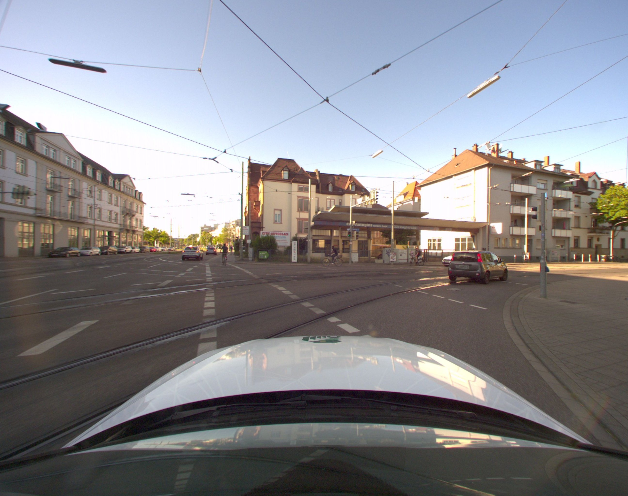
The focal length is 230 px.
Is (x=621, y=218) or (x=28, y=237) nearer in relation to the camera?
(x=28, y=237)

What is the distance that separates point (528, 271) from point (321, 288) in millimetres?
17035

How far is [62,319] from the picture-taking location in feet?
15.4

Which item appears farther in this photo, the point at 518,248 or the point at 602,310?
the point at 518,248

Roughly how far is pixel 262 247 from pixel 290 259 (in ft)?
10.4

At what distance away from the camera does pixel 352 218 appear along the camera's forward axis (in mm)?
24315

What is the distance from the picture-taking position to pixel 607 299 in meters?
7.56

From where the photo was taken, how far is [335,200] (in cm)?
5094

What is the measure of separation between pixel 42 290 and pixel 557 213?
168 ft

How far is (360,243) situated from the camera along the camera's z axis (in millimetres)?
37667

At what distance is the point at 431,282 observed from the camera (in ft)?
34.9

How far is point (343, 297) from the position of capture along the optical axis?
7189 millimetres

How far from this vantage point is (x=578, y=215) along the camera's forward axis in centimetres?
3625

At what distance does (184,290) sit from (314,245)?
30.5 meters

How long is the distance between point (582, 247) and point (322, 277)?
4770cm

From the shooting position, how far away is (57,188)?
115 ft

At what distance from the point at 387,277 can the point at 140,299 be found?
10259 mm

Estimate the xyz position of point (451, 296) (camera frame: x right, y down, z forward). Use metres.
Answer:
(4.34, 1.59, 7.67)

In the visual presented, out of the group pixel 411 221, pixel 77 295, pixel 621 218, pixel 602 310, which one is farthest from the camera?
pixel 621 218

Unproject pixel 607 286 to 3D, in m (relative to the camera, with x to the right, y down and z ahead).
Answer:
(12.67, 1.73, 10.31)

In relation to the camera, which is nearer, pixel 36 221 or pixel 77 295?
pixel 77 295

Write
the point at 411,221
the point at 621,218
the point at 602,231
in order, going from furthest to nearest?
the point at 602,231, the point at 621,218, the point at 411,221

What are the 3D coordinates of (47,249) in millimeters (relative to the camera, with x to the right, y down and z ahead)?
(-38578, 400, 33417)
